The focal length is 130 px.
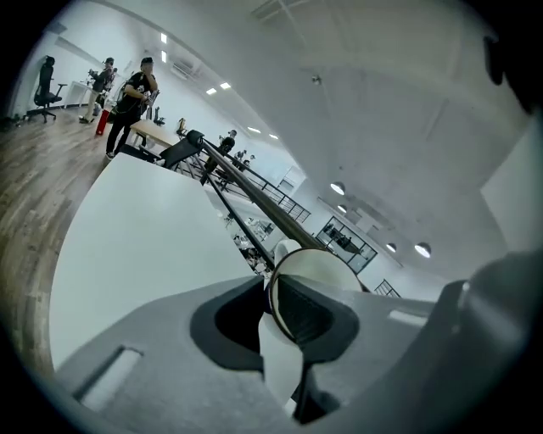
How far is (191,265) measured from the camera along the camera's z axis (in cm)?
37.0

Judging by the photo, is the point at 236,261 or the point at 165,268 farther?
the point at 236,261

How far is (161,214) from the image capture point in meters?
0.43

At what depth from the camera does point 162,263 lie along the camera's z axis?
0.991 feet

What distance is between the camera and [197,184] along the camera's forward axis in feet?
2.87

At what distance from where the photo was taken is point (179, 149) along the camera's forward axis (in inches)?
43.20

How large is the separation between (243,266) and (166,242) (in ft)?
1.09

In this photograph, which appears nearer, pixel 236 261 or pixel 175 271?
pixel 175 271

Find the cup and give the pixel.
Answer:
(315, 265)

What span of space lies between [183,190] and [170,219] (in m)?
0.30

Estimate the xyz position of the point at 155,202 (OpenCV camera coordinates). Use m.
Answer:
(-0.482, -0.065, 0.444)

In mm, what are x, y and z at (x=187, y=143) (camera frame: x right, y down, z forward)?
(-863, -791, 1133)

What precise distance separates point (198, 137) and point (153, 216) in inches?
44.81

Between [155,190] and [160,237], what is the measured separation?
0.967 ft

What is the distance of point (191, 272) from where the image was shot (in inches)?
13.87

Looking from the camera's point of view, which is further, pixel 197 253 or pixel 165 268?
pixel 197 253

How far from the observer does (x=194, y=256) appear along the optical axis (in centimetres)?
40.8

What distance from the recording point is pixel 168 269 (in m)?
0.30
